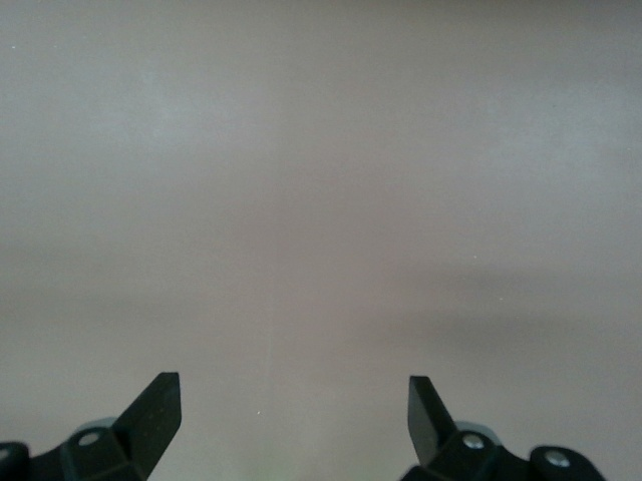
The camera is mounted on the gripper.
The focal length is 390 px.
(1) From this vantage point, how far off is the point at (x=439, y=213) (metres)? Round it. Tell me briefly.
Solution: The camera is separated from the point at (x=439, y=213) by 0.57 m.
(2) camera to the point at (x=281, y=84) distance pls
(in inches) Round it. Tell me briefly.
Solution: The distance from the camera to the point at (x=281, y=84) is 21 in.
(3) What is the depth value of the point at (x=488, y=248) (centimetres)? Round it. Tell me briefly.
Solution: The point at (x=488, y=248) is at a depth of 58 cm.
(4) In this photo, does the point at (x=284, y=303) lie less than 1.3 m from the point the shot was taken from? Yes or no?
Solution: yes
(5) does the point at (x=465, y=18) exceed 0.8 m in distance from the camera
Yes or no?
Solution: no
